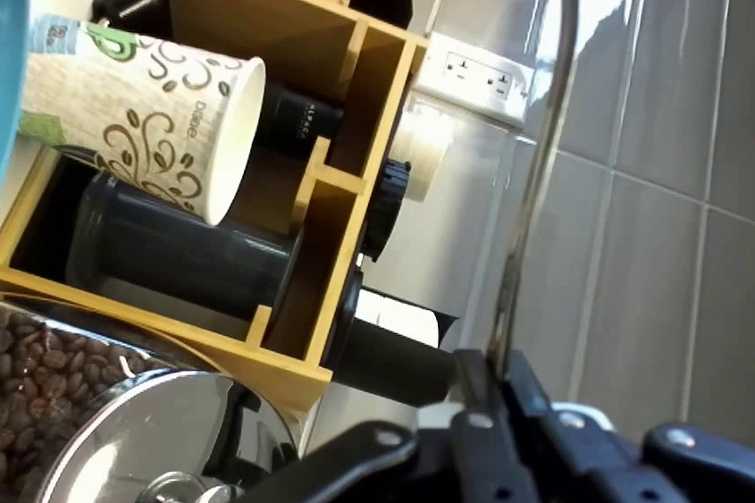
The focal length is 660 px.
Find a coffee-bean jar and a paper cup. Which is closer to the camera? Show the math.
Coffee-bean jar: at (48, 443), depth ≈ 25.3 cm
Paper cup: at (139, 104), depth ≈ 30.0 cm
Compare the depths: 25.3 < 30.0
Answer: coffee-bean jar
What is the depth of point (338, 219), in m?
0.428
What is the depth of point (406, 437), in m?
0.121
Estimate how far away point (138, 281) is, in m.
0.411
